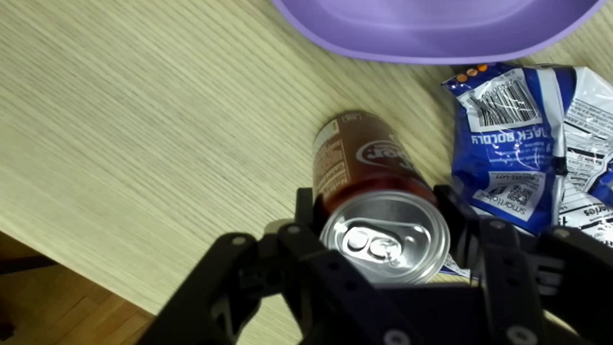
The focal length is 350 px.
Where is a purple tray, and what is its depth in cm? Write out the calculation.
Location: (431, 55)
Opposite edges: (300, 32), (570, 32)
Size in pixels = 570 − 300 = 270 px
Real size ≈ 13.6 cm
Depth = focal length × real size / size in pixels = 350 × 13.6 / 270 = 17.6 cm
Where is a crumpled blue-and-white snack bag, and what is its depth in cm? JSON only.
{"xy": [507, 154], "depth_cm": 20.0}
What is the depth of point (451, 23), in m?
0.201
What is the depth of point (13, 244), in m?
1.119
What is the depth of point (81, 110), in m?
0.224
